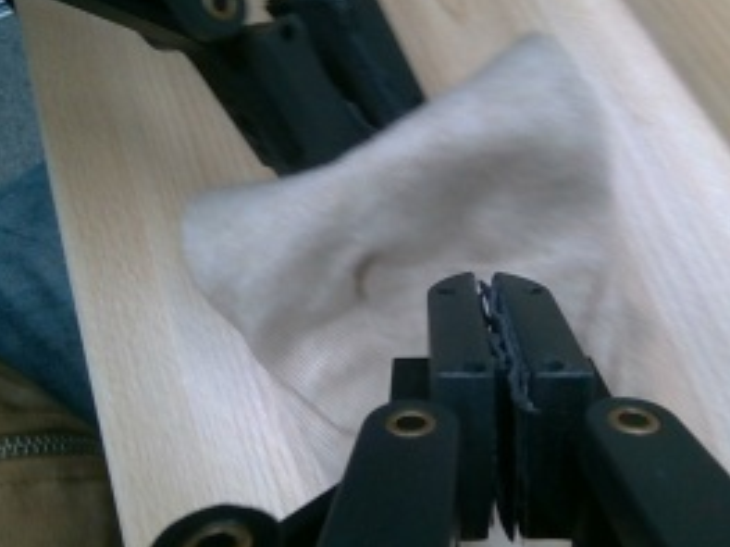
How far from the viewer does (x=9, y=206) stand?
293mm

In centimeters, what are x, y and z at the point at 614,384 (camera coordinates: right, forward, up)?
(5.6, 12.9, -2.5)

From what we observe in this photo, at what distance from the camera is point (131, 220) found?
17.0cm

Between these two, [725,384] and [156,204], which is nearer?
[725,384]

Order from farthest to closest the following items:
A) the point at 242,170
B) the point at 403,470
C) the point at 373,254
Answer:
the point at 242,170, the point at 373,254, the point at 403,470

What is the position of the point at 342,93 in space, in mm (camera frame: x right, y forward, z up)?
(-4, 124, 37)

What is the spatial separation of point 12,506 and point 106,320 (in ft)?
0.22

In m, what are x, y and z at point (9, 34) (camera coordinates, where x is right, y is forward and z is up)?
(-0.627, 1.150, 0.425)

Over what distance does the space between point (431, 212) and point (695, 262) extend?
7.4 cm

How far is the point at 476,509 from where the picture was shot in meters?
0.07

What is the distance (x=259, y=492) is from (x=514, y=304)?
0.09 m

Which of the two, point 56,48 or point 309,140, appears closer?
point 309,140

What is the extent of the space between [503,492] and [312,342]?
5.7 cm

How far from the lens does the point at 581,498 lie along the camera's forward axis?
6.3 cm

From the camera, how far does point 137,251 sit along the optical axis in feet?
0.54

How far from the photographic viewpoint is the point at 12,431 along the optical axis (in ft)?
0.64

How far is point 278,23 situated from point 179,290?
81mm

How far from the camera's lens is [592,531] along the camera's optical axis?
0.06 metres

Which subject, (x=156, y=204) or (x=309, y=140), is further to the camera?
(x=156, y=204)

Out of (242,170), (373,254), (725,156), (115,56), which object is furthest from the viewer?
(115,56)

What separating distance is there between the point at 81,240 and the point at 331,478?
94 mm

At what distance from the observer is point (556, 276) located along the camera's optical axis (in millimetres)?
112

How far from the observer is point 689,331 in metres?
0.13
